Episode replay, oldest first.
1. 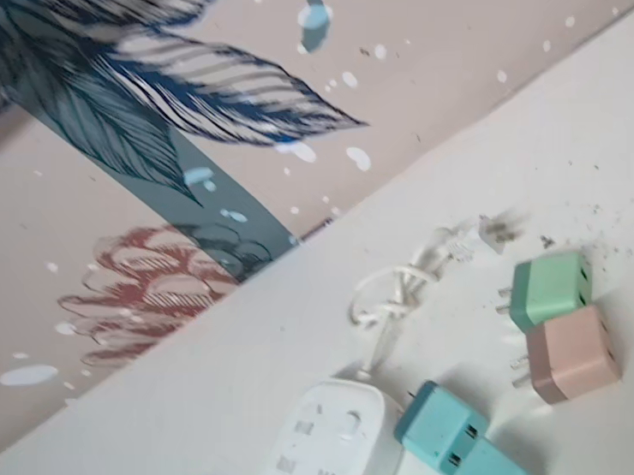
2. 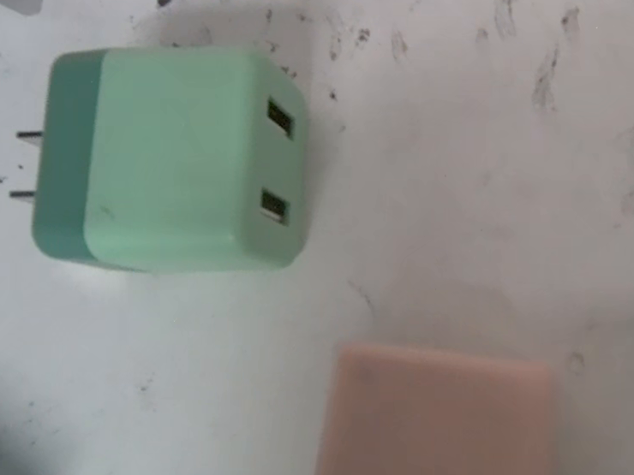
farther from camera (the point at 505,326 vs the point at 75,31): the point at 75,31
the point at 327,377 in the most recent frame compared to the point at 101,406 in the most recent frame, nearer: the point at 327,377 in the most recent frame
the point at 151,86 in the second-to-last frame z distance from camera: 0.591 metres
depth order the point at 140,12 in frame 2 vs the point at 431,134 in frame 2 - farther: the point at 140,12 in frame 2
